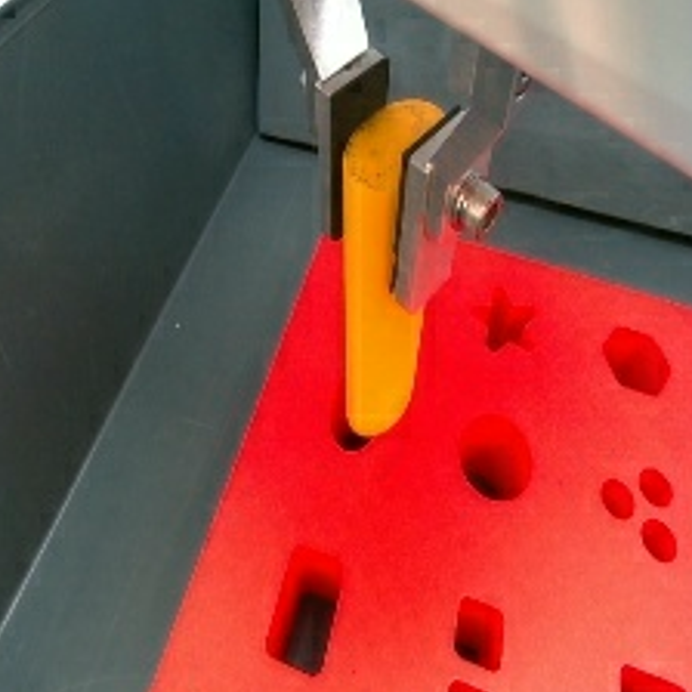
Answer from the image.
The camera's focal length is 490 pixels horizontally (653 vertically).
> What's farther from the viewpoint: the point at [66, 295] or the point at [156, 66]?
point at [156, 66]
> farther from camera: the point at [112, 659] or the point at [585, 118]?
point at [585, 118]
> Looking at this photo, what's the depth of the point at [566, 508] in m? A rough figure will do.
0.22
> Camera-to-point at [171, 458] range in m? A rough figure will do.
0.28
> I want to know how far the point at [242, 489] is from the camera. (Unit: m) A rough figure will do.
0.22
